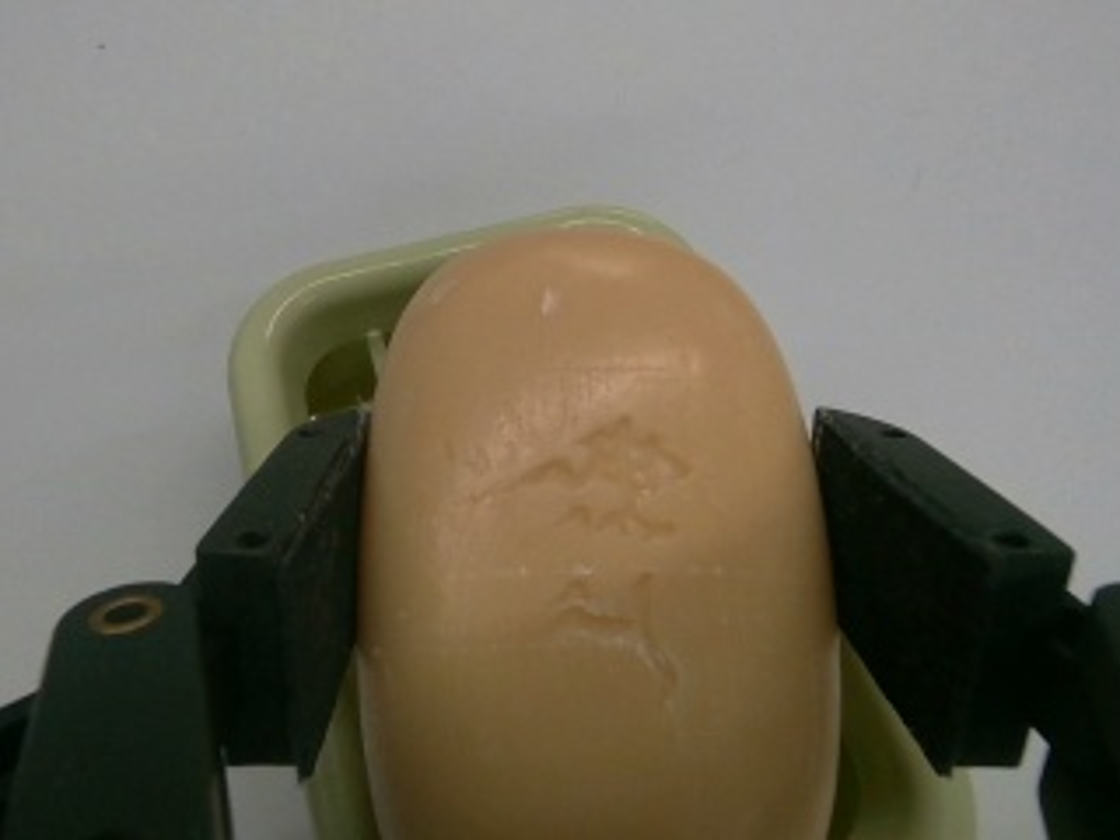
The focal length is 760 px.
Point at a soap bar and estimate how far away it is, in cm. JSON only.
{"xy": [600, 638], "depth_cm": 7.5}
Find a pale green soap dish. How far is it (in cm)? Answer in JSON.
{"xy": [316, 323], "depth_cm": 13.2}
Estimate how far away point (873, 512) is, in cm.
8.2
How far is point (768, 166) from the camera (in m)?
0.190
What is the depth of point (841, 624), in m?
0.089
